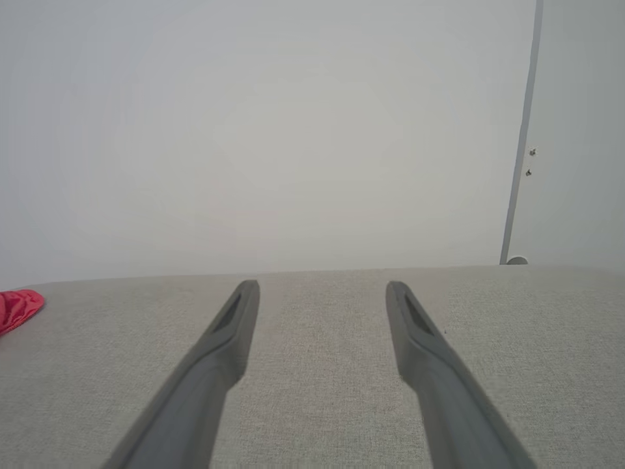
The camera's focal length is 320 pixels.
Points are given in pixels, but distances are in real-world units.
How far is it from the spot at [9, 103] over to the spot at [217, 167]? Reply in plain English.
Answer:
Straight-line distance, the spot at [9, 103] to the spot at [217, 167]: 41.8 centimeters.
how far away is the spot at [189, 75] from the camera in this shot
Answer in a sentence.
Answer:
The distance from the camera to the spot at [189, 75] comes out to 55.3 centimeters.
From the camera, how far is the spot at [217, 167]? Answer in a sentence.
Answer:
The estimated depth of the spot at [217, 167] from the camera is 61.3 centimeters.
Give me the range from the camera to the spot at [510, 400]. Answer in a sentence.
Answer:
The distance from the camera to the spot at [510, 400] is 25.5 centimeters.
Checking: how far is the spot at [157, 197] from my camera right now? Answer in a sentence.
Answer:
In this image, the depth of the spot at [157, 197] is roughly 64.8 centimeters.
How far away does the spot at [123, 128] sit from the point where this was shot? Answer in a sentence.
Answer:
By my estimate, the spot at [123, 128] is 59.9 centimeters from the camera.
